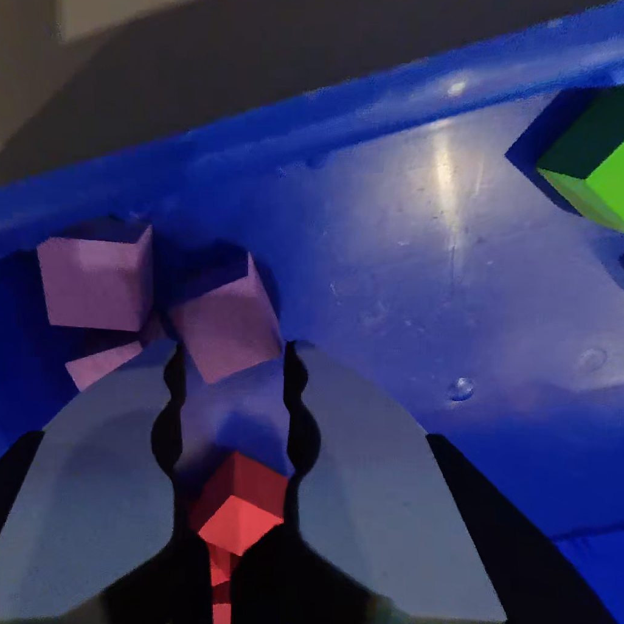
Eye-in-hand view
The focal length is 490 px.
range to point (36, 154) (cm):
14
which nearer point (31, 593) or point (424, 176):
point (31, 593)
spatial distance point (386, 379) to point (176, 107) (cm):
11
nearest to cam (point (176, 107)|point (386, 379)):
point (176, 107)
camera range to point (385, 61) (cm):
14
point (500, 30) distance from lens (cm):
15
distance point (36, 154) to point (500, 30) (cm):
13
